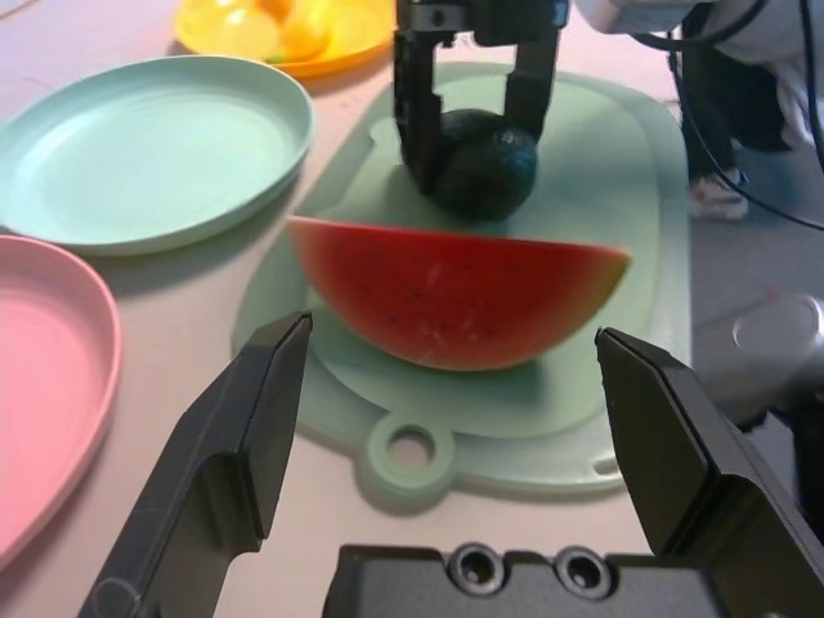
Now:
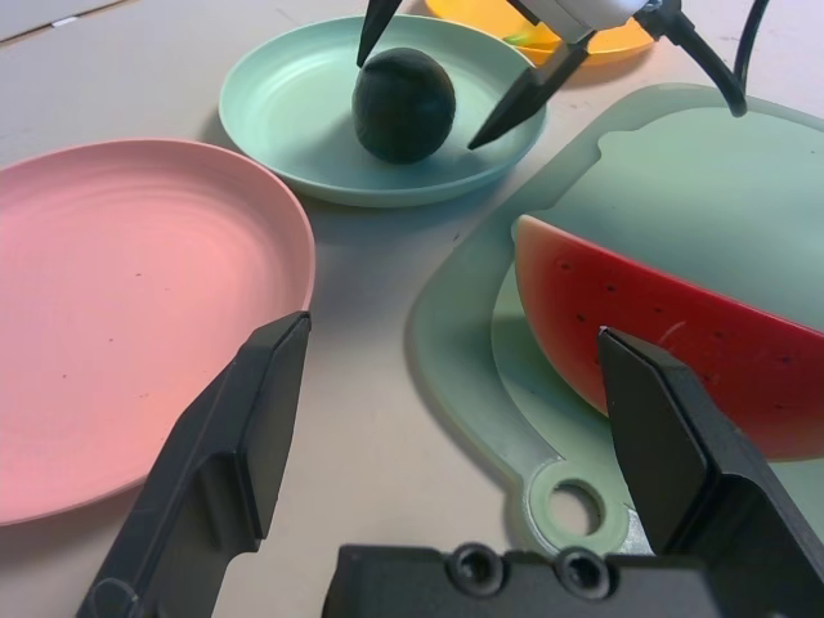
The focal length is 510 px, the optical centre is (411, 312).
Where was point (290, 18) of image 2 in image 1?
[43, 85]
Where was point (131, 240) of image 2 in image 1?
out of view
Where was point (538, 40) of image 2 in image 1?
[297, 54]
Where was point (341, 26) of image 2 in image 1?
[101, 81]
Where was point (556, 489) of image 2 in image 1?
[393, 440]
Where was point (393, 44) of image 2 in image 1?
[163, 88]
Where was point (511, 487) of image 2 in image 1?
[355, 453]
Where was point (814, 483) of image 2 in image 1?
[592, 359]
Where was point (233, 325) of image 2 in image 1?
[54, 401]
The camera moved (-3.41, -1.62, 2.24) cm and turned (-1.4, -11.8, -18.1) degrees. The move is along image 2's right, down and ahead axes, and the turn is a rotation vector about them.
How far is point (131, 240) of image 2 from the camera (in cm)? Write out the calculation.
Match in image 1: out of view, so can't triangulate
Estimated depth ~ 26.8 cm
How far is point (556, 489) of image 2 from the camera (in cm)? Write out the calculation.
Match in image 1: (393, 440)
Lens distortion: small
With the camera's turn undone = (393, 440) rotated by (1.4, 11.8, 18.1) degrees = (460, 432)
Disparity in x = 460 - 556 = -96 px
Pixels from centre = 460 - 411 = 49 px
Depth = (focal length * move right - pixels from centre * move ahead) / disparity = (510 * (-3.41) - 49 * 2.24) / (-96) = (-1739.1 - 109.76) / (-96) = -1848.86 / (-96) = 19.3 cm
